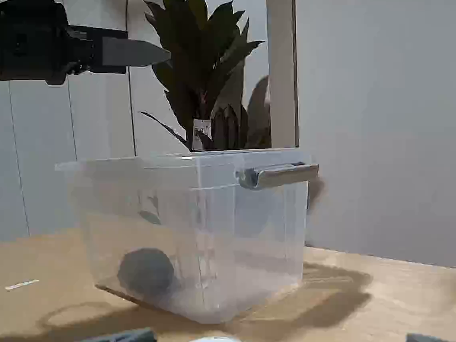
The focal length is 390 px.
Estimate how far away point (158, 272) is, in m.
0.392
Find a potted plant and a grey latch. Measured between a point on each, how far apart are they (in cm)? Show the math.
Potted plant: pixel (202, 53), depth ≈ 146.4 cm
Grey latch: pixel (280, 174), depth ≈ 35.4 cm
Difference in the image plane ≈ 68.6 cm
Depth difference = 146.4 − 35.4 = 111.0 cm
Distance = √(difference in the image plane² + depth difference²) = √(68.6² + 111.0²) = 130.5 cm
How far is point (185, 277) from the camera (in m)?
0.365
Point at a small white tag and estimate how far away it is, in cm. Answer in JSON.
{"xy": [205, 130], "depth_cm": 158.1}
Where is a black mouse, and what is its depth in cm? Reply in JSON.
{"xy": [146, 270], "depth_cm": 40.7}
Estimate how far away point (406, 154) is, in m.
1.516
